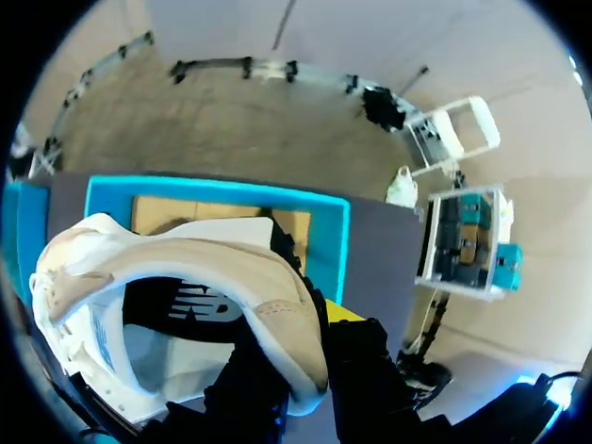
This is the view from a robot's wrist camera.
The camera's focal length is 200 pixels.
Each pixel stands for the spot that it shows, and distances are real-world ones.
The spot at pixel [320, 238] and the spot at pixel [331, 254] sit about 4.8 centimeters from each other.
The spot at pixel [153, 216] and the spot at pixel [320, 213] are 30.6 centimeters apart.
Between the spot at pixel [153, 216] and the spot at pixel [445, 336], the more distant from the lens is the spot at pixel [445, 336].
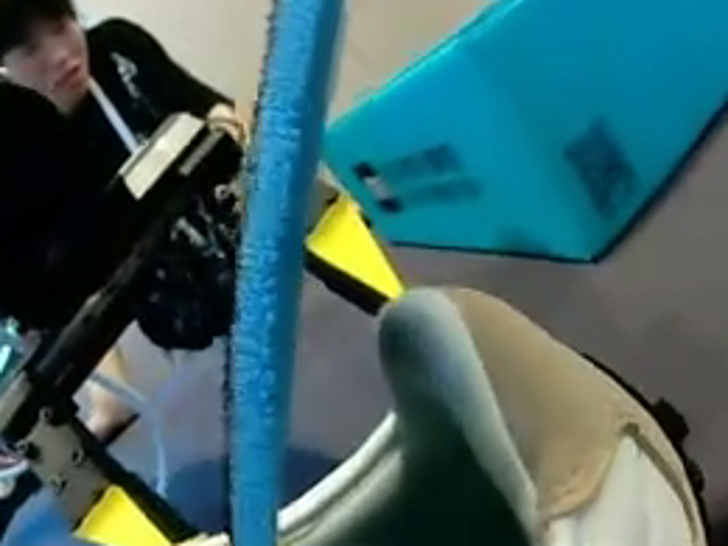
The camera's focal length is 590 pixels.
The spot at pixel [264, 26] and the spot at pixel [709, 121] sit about 179.8 centimeters from each other.
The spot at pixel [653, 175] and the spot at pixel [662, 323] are 13.4 centimeters apart.
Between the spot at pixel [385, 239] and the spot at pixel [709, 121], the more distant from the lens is the spot at pixel [385, 239].
